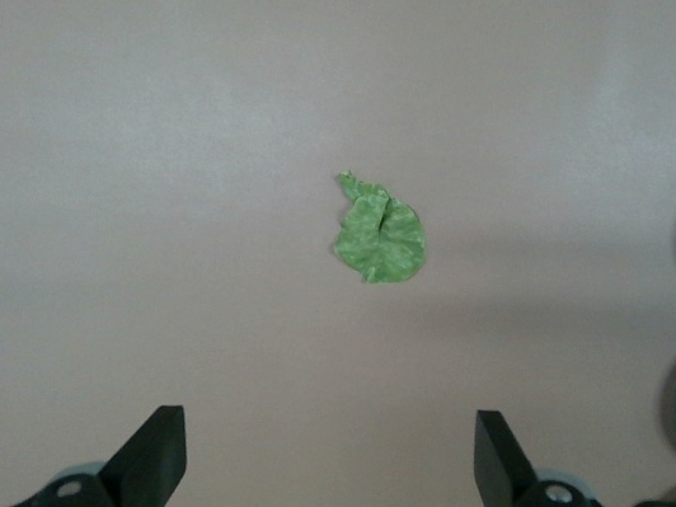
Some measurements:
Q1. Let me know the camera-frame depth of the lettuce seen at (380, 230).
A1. 59.5 cm

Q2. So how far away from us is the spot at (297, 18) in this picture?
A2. 57.3 cm

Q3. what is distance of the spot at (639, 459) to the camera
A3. 62.4 cm

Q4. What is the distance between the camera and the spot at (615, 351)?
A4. 60.6 cm

